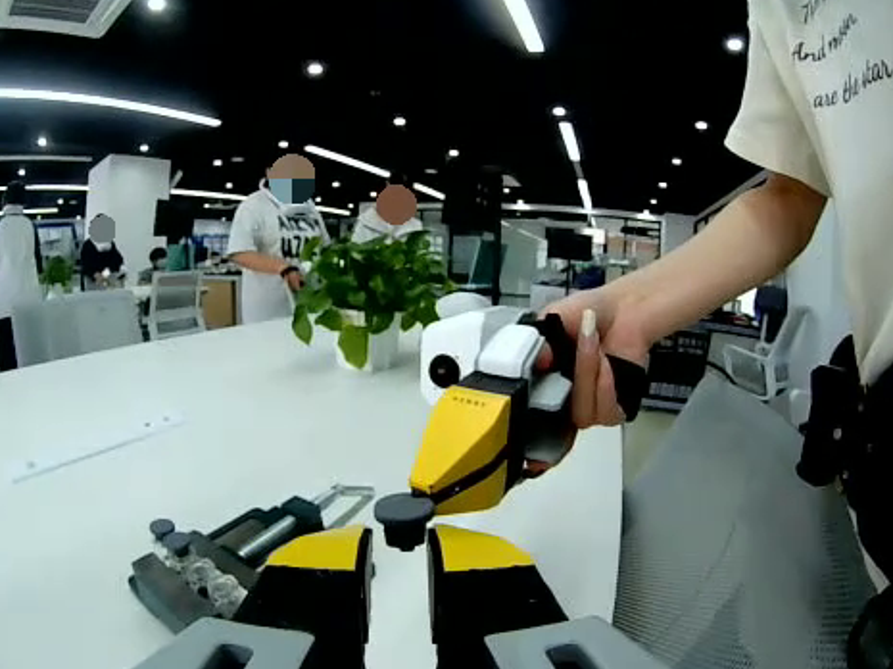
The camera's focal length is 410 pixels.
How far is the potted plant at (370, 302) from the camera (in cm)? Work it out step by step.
Real size ≈ 26.3 cm
Opposite edges: (366, 242), (376, 367)
Size in pixels = √((376 − 366)² + (367 − 242)²) = 125 px
Depth = focal length × real size ÷ size in pixels = 410 × 26.3 ÷ 125 = 86.3 cm
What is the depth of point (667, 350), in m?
2.752
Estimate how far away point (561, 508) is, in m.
0.378
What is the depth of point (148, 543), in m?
0.285
